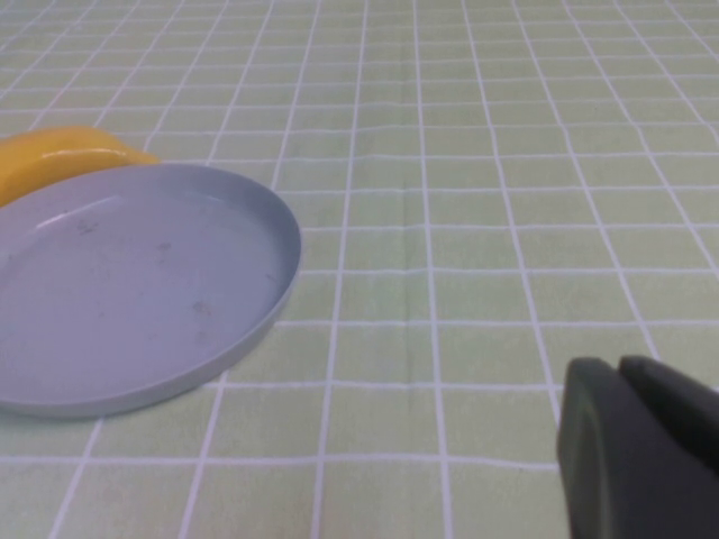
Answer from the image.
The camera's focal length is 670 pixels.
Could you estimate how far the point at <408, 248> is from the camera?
38.2 centimetres
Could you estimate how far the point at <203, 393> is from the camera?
30.1 centimetres
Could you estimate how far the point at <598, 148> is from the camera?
46.6 centimetres
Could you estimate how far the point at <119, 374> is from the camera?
31.1 centimetres
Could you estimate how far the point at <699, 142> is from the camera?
47.2 centimetres
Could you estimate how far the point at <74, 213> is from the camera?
40.7 centimetres
